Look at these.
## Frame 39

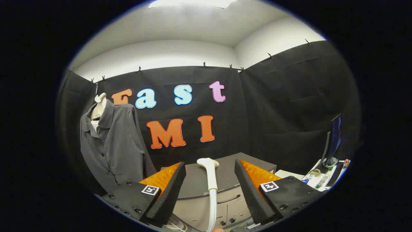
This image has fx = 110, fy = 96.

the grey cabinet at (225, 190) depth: 304 millimetres
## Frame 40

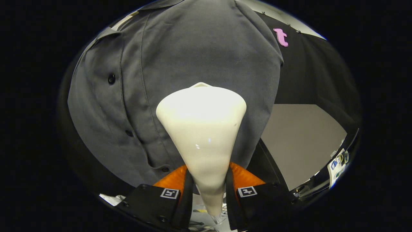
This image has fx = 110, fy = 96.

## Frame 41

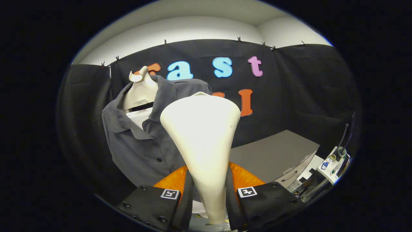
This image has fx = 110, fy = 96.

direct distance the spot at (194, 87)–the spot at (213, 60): 864 millimetres
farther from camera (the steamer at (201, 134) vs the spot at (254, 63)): The spot at (254, 63)
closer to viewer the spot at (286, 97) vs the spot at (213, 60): The spot at (213, 60)
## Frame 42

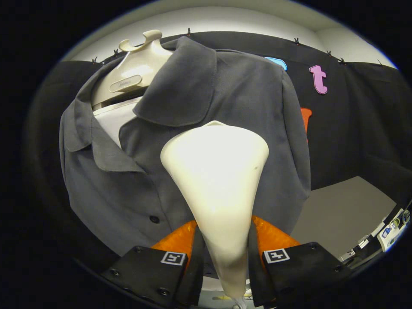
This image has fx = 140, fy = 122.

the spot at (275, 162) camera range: 164 millimetres
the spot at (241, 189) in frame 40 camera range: 66 millimetres
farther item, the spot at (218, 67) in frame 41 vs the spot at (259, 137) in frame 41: The spot at (259, 137) in frame 41
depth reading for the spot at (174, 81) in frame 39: 1130 millimetres
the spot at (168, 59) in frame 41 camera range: 830 millimetres
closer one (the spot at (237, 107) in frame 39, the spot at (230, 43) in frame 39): The spot at (237, 107) in frame 39
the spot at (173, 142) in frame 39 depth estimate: 1077 millimetres
